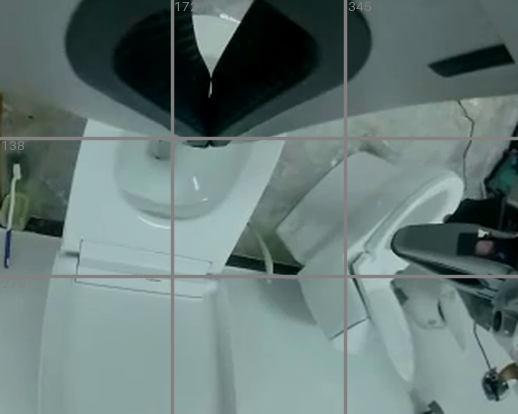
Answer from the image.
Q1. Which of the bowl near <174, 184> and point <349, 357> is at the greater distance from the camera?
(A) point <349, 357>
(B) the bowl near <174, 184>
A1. (A) point <349, 357>

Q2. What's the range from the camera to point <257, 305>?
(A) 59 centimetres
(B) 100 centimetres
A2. (B) 100 centimetres

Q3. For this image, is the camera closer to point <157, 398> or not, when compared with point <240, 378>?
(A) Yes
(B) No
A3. (A) Yes

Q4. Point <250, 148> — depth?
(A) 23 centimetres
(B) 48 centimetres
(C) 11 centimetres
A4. (B) 48 centimetres

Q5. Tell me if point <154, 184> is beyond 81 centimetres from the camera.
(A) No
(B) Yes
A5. (A) No

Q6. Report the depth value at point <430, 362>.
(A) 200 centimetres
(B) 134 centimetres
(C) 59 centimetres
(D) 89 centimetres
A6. (B) 134 centimetres

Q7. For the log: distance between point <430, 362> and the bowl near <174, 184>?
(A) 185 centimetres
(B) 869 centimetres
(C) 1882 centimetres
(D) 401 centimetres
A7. (A) 185 centimetres

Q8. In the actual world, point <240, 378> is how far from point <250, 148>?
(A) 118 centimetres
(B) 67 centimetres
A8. (B) 67 centimetres

